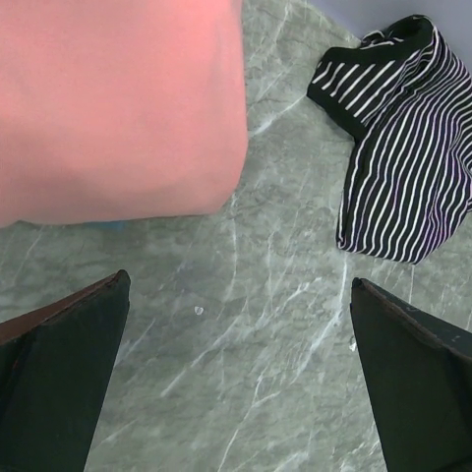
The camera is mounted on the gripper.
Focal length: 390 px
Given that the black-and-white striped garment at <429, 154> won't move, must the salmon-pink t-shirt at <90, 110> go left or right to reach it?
Right
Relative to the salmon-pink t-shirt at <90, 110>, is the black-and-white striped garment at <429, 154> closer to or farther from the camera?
Farther
